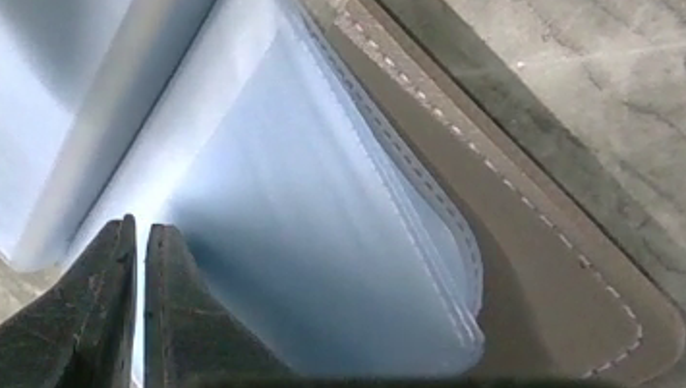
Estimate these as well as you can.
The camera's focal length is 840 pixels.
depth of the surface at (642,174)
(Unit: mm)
109
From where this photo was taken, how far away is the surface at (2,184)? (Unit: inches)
6.2
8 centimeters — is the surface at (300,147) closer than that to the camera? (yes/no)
no
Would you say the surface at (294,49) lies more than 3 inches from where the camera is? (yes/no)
yes
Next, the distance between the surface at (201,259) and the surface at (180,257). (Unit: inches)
0.9
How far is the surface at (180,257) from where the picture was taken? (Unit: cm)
12.0
